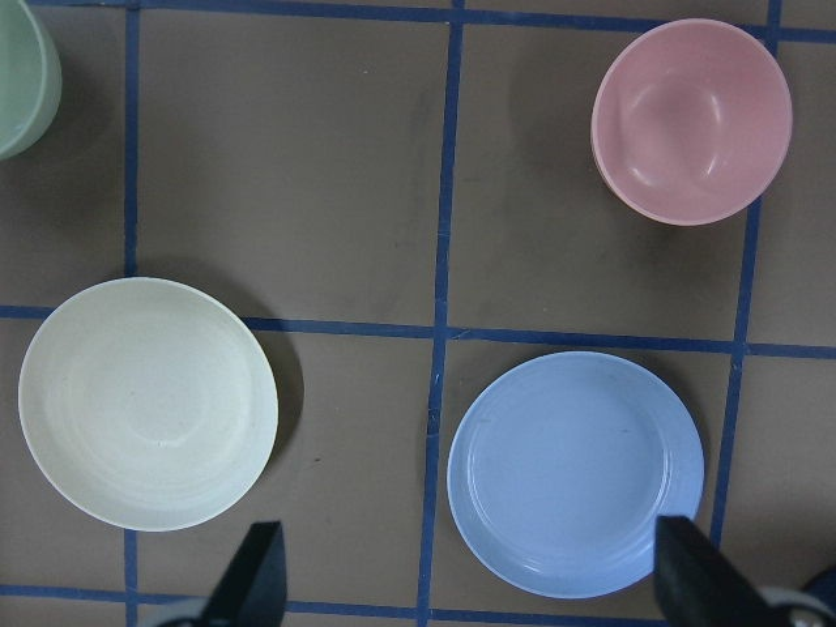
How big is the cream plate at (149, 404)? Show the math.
True size: about 19.9 cm
Edge pixels: (54, 311), (241, 497)
Size in pixels = sqrt((241 - 54)^2 + (497 - 311)^2) = 264 px
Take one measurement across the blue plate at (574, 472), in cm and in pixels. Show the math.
True size: about 20.0 cm
Edge pixels: (493, 572), (653, 374)
Size in pixels = sqrt((653 - 493)^2 + (572 - 374)^2) = 255 px
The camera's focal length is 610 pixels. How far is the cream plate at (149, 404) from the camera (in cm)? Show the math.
Distance from the camera = focal length * true size / size in pixels = 610 * 19.9 / 264 = 46.0 cm
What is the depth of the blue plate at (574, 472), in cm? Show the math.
Distance from the camera = focal length * true size / size in pixels = 610 * 20.0 / 255 = 47.8 cm
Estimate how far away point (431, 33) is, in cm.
45.4
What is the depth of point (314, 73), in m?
0.46
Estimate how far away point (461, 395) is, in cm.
48.8
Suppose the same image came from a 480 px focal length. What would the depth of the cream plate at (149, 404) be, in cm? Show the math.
Distance from the camera = focal length * true size / size in pixels = 480 * 19.9 / 264 = 36.2 cm
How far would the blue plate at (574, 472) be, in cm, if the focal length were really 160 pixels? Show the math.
Distance from the camera = focal length * true size / size in pixels = 160 * 20.0 / 255 = 12.5 cm
